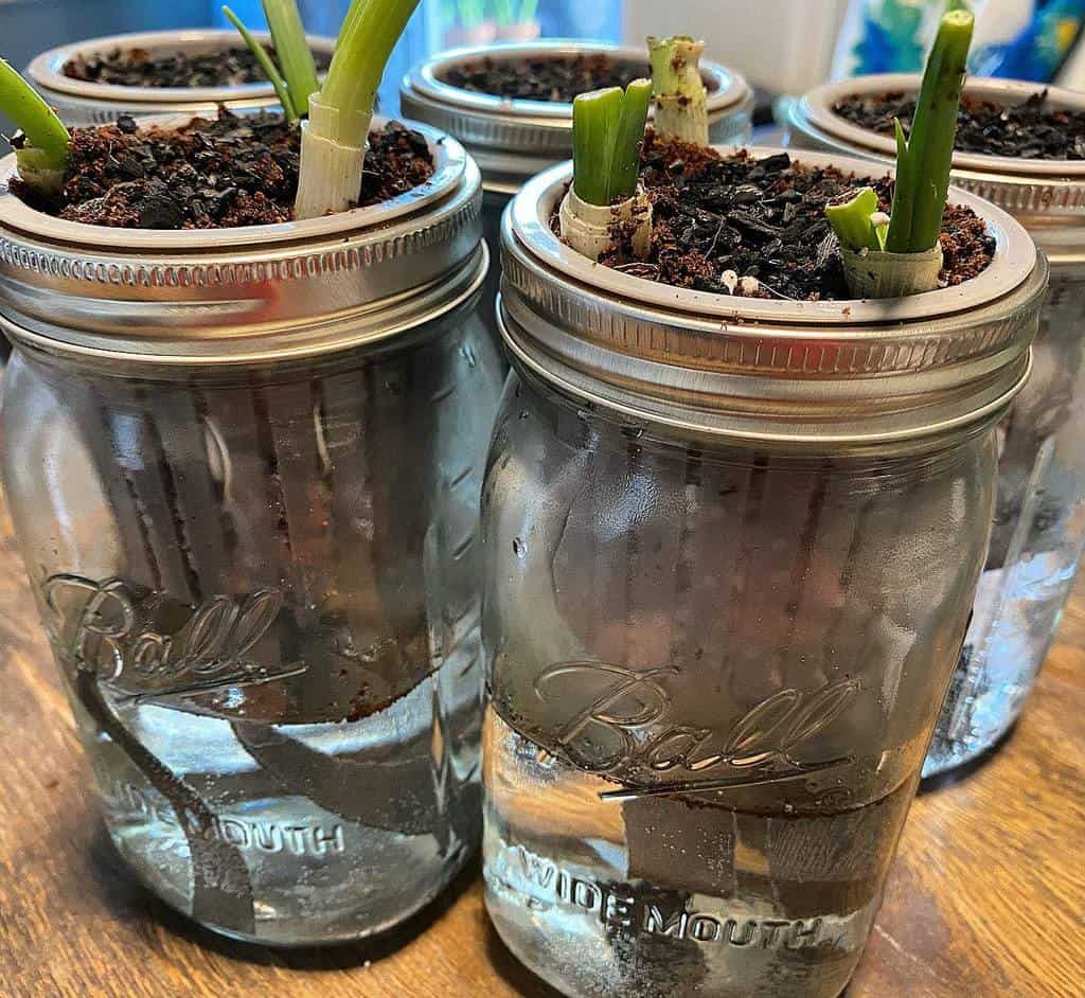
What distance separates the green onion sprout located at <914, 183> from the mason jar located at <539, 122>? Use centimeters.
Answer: ~15.0 centimeters
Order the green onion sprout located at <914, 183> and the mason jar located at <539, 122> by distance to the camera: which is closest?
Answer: the green onion sprout
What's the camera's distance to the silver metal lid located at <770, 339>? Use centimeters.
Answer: ~26.6 centimeters
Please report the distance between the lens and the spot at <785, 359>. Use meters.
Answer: ~0.267 meters
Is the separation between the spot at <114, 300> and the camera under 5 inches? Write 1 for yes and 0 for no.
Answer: 0
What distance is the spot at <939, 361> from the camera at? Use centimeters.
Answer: ~27.2 centimeters
